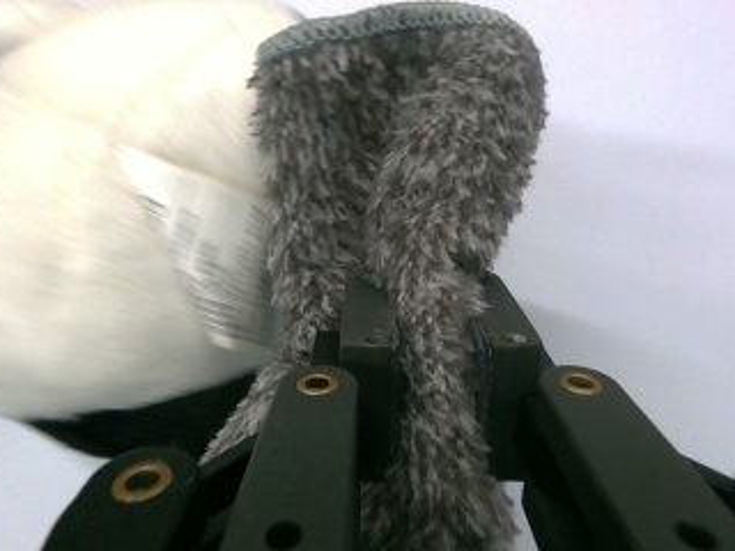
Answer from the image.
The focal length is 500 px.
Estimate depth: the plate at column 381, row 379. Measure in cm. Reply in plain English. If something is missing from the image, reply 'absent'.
absent

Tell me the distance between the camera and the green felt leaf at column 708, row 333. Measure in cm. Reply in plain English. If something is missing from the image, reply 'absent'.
absent

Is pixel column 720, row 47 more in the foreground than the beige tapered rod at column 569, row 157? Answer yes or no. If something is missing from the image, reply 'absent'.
absent

